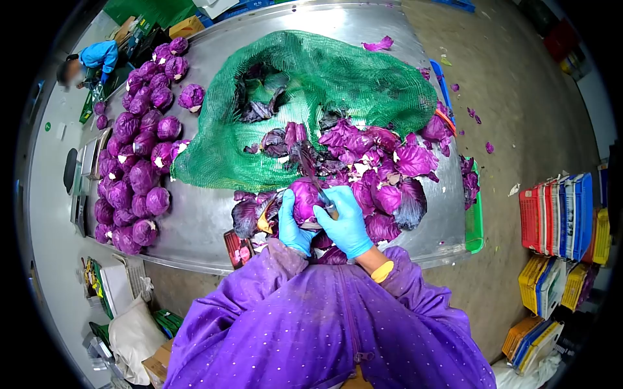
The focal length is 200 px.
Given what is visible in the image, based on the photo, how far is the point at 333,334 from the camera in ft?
0.64

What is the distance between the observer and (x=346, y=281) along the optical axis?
0.33 metres

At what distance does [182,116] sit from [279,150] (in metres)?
0.49

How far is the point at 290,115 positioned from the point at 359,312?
53.3cm

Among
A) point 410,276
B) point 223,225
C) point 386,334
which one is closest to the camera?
point 386,334

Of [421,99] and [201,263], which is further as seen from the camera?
[201,263]

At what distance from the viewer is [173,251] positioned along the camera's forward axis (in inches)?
22.56

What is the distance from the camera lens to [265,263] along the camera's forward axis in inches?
13.03

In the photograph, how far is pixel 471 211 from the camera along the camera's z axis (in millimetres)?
1062

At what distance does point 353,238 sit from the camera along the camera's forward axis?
32.7 centimetres

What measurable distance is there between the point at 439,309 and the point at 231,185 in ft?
1.80

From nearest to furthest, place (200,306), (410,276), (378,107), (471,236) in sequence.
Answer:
(200,306)
(410,276)
(378,107)
(471,236)

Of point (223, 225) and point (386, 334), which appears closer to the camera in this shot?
point (386, 334)

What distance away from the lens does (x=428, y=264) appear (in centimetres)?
47.0

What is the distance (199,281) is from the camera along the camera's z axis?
4.418ft

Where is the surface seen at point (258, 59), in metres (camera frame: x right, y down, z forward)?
(-0.193, -0.417, 0.510)

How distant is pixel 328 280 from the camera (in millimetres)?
340

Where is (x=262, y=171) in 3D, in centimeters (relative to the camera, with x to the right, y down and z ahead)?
(-16.3, -5.5, 55.0)

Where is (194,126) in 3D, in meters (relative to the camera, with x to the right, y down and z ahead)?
(-0.456, -0.234, 0.598)

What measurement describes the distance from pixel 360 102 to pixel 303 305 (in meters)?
0.53

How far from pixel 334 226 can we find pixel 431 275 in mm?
1373

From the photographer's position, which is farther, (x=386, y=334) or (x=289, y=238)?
(x=289, y=238)

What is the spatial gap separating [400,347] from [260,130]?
620 millimetres
